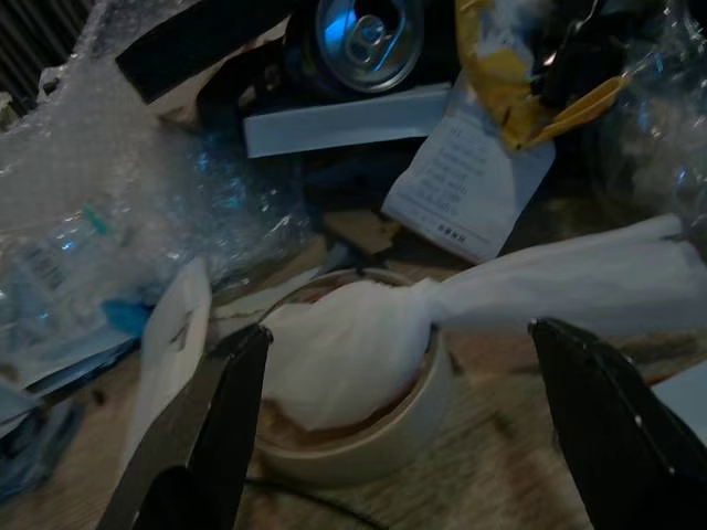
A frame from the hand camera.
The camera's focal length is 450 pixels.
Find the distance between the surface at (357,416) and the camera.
14.4 cm

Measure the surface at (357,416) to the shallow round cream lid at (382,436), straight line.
1.1 cm

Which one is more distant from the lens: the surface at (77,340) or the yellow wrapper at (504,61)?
the surface at (77,340)

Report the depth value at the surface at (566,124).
18.2 cm

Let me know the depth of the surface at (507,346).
17.3 cm

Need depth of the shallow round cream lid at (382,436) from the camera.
13.6 cm

